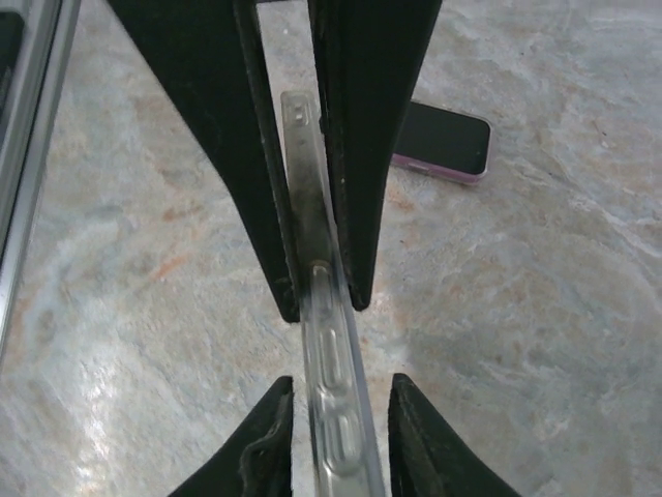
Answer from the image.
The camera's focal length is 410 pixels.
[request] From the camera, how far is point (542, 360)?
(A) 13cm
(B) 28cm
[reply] B
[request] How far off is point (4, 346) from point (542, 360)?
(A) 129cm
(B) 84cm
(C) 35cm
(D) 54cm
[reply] C
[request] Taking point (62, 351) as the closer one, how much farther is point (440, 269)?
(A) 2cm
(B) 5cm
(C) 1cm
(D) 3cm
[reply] B
